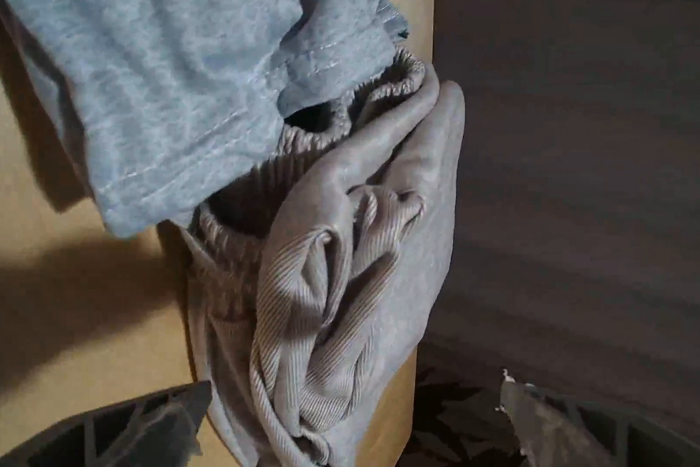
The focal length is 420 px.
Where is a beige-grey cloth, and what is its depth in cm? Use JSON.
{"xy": [322, 255], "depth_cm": 13.3}
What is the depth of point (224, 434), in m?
0.231
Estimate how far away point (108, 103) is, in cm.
9.0
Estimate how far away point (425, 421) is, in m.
1.251
